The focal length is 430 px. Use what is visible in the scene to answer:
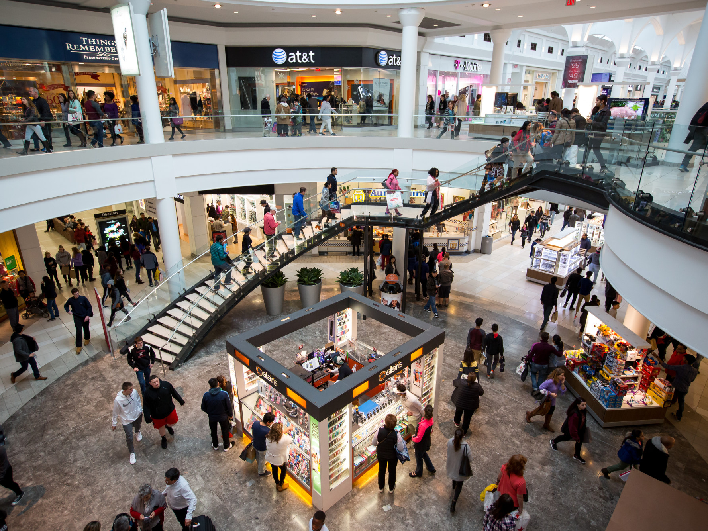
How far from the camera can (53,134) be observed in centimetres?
1042

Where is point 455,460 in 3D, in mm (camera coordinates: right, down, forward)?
(1460, 2814, 6139)

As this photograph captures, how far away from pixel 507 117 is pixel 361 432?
12.0m

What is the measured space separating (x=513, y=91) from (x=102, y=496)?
115ft

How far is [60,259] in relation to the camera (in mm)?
14199

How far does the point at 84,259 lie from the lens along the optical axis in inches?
580

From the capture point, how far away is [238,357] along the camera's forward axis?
7330 mm

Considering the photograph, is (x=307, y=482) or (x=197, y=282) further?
(x=197, y=282)

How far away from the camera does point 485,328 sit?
38.3ft

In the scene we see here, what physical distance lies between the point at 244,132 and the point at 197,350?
7668 millimetres

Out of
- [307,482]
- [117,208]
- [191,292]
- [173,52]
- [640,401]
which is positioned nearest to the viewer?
[307,482]

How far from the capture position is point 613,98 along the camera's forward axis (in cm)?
1862

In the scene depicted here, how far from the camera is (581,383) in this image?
28.8 feet

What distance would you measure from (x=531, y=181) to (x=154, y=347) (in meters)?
9.80

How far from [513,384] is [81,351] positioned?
33.7 feet

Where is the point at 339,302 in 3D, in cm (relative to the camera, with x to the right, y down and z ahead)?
(-30, 79, 900)

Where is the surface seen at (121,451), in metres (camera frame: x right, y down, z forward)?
(-4.06, 3.25, 7.43)

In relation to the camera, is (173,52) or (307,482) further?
(173,52)

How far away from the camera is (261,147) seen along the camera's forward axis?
47.0 feet

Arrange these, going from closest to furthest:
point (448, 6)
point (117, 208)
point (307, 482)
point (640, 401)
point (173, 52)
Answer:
point (307, 482) → point (640, 401) → point (448, 6) → point (173, 52) → point (117, 208)

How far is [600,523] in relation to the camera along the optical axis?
624 centimetres

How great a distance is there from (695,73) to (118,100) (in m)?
20.0
